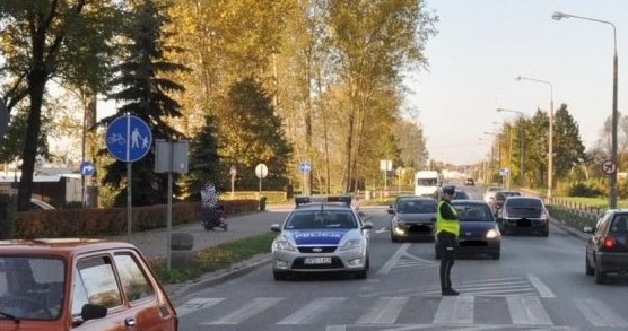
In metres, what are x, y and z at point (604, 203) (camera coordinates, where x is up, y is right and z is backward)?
(-2.44, 18.53, -70.25)

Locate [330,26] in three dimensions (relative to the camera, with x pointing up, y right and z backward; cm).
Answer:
(864, 104, -7020)

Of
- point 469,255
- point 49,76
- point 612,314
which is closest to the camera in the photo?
point 612,314

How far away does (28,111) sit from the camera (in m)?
39.3

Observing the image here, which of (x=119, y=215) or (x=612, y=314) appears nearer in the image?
(x=612, y=314)

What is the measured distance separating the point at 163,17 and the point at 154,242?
16132mm

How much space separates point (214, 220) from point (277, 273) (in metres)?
19.2

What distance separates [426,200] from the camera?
1556 inches

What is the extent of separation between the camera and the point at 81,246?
7611mm

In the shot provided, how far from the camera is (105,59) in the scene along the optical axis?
34.7m

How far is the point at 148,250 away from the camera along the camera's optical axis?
94.1 feet

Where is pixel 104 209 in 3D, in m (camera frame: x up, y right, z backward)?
(-1.45, -6.82, -36.56)

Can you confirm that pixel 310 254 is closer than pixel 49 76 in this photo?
Yes

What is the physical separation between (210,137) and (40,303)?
49.9m

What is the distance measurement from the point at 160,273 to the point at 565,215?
1423 inches

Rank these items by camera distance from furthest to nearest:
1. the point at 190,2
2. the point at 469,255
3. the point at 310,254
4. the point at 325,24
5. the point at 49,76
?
1. the point at 325,24
2. the point at 190,2
3. the point at 49,76
4. the point at 469,255
5. the point at 310,254

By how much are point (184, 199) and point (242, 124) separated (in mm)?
13819

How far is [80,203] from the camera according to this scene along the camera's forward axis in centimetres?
5221

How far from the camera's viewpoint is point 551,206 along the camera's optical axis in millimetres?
67828

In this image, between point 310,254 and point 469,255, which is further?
point 469,255

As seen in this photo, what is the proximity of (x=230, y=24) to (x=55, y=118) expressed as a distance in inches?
354

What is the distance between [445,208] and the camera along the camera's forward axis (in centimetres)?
1856

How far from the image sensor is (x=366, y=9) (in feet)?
230
